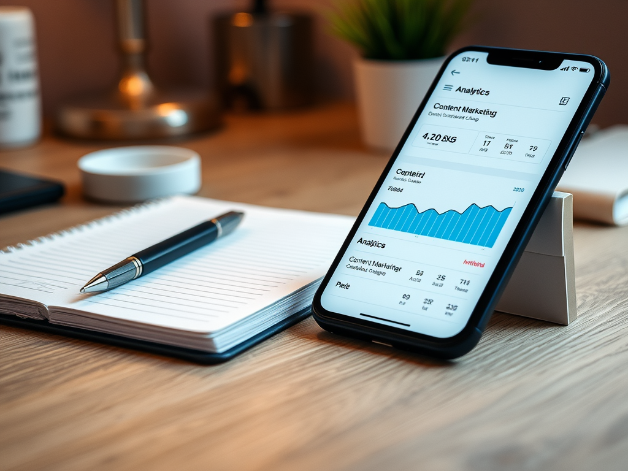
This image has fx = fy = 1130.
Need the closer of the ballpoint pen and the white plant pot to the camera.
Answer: The ballpoint pen is closest.
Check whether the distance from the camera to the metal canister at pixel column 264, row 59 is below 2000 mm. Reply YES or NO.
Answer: YES
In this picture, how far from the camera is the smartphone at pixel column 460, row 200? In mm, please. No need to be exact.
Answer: 498 mm from the camera.
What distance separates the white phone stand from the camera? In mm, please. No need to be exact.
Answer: I'd say 496 mm.
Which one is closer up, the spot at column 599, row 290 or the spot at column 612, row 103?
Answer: The spot at column 599, row 290, it seems.
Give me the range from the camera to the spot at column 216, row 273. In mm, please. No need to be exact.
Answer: Depth: 529 mm.
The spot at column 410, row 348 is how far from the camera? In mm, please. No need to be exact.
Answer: The camera is 474 mm from the spot at column 410, row 348.
